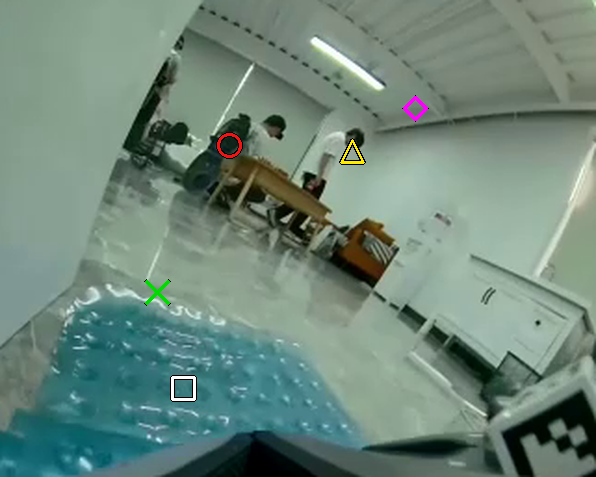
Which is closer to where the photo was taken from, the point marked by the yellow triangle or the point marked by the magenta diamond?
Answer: The point marked by the magenta diamond.
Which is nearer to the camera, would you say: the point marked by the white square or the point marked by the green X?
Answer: The point marked by the white square.
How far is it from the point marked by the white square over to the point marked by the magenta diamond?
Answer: 5.22 meters.
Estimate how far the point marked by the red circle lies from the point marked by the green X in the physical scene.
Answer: 2.20 meters.
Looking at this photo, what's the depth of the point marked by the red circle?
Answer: 2.39 meters.
